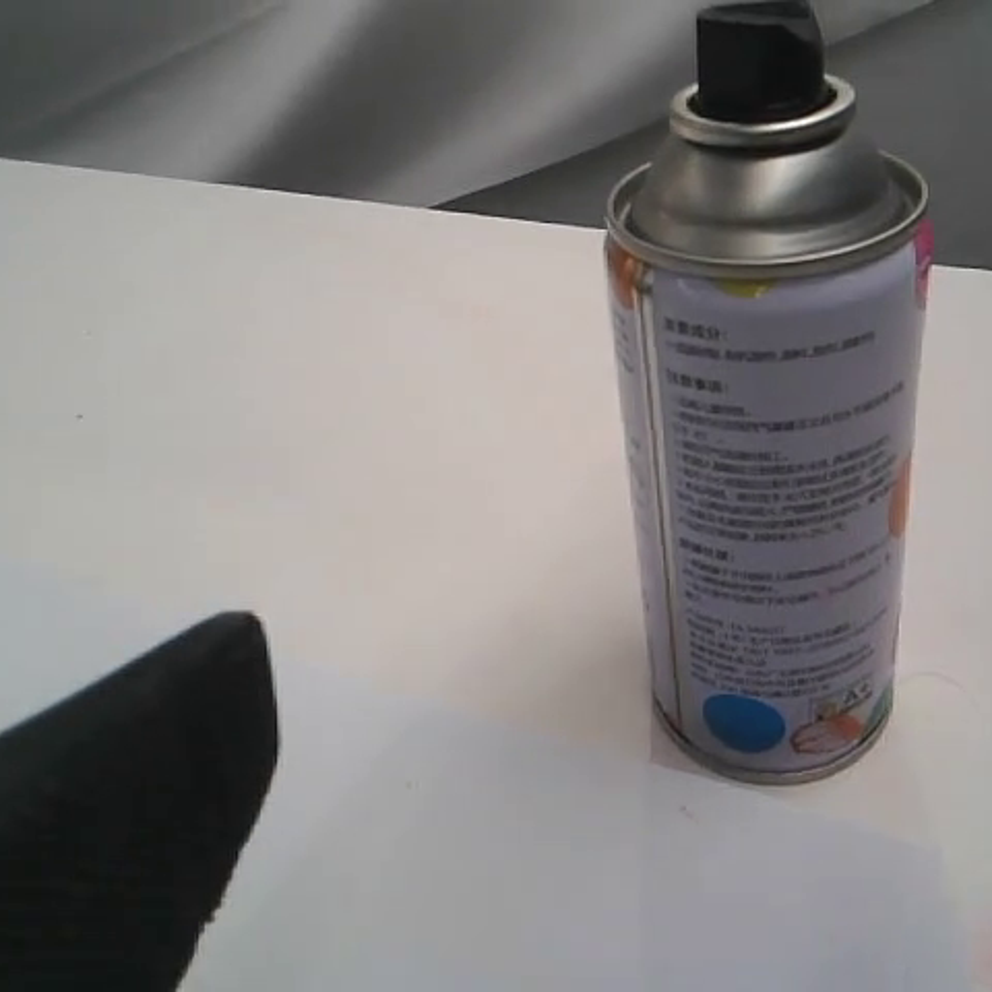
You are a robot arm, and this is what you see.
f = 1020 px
remaining stroke from the jaw tips to the spray can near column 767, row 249: 6.9 cm.
TCP lateral offset to the spray can: Right: 2.1 cm.
gripper line to the spray can, vertical (wrist cam): Up: 4.7 cm.
